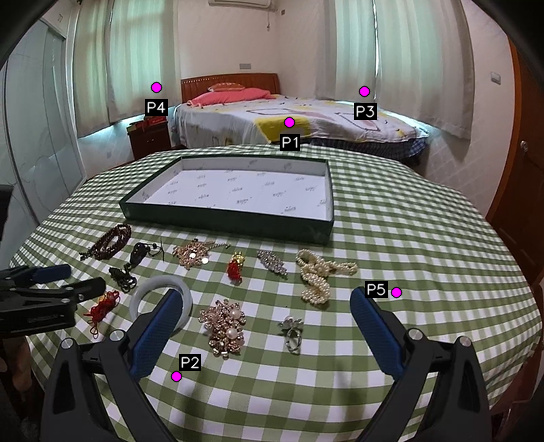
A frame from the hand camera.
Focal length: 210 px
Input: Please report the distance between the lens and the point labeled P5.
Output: Approximately 18.0 centimetres
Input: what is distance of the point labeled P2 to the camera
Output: Approximately 12.4 centimetres
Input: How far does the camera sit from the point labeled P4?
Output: Approximately 171.8 centimetres
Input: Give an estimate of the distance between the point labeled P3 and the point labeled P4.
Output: Approximately 220.4 centimetres
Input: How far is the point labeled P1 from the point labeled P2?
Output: Approximately 74.6 centimetres
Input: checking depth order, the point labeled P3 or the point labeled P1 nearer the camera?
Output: The point labeled P1
